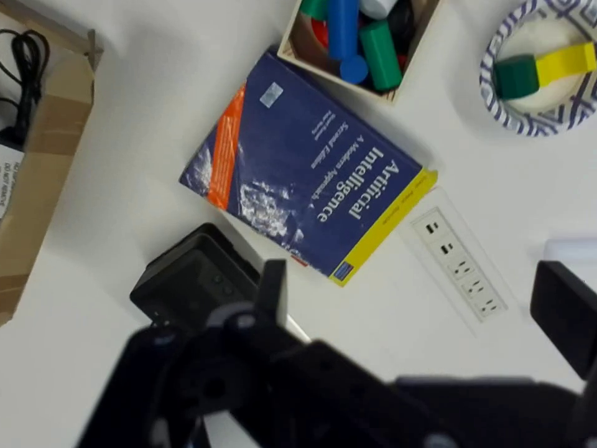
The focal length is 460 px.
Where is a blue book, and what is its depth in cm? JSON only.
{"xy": [300, 168], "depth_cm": 52.8}
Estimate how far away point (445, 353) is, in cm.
69.4
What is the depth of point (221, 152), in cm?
51.8
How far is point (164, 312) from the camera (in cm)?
56.0
